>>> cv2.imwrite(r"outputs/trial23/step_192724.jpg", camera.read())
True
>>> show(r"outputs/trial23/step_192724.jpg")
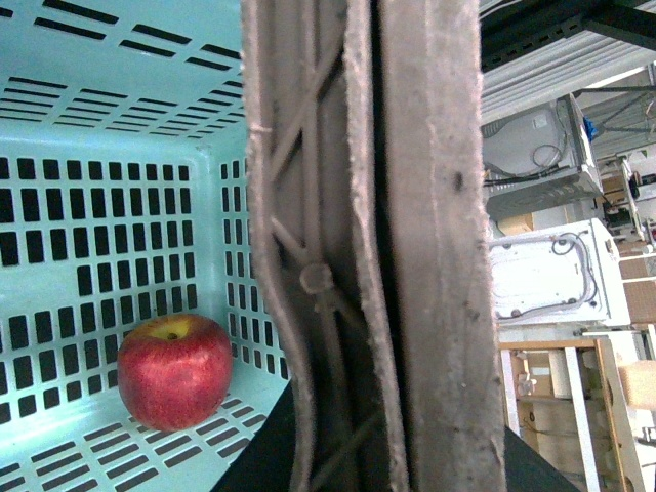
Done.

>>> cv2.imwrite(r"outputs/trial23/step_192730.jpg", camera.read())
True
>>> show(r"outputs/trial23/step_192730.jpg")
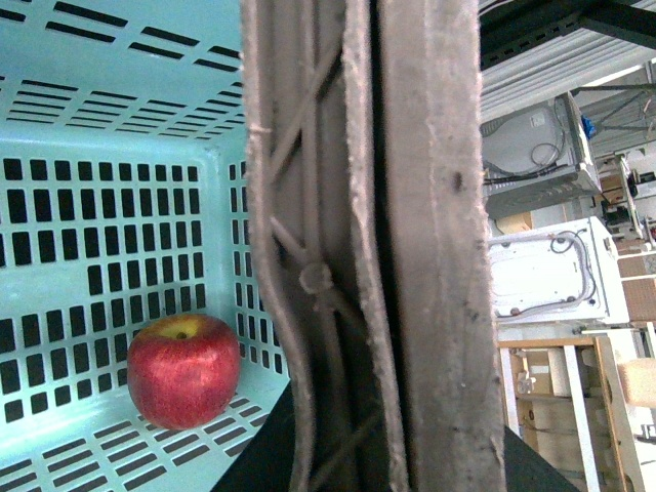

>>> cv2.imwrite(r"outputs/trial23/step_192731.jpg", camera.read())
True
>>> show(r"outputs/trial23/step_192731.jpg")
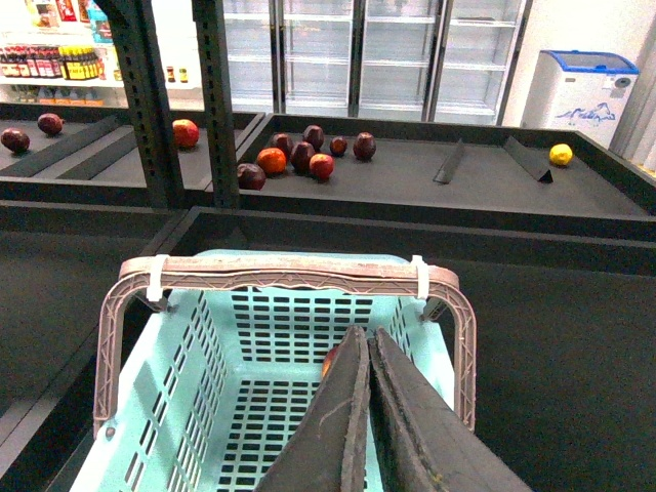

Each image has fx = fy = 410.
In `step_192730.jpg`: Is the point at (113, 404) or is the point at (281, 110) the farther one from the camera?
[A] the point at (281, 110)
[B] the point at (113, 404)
B
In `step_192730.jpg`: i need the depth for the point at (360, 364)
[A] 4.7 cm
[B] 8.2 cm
B
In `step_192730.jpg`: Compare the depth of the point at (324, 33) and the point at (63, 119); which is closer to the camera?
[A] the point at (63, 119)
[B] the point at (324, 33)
B
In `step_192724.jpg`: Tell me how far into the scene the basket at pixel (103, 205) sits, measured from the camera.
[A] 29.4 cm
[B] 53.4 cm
A
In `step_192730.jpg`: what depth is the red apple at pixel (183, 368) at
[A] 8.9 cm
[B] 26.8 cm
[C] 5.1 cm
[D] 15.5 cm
B
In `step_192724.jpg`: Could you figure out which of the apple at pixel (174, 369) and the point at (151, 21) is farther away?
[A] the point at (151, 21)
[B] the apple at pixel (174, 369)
B
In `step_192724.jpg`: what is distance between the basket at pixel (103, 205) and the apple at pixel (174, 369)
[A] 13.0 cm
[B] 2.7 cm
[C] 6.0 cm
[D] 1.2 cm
A
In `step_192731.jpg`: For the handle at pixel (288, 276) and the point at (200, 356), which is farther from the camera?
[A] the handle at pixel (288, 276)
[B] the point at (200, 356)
B
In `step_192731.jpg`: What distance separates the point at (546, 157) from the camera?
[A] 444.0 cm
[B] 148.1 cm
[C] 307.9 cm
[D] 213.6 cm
B
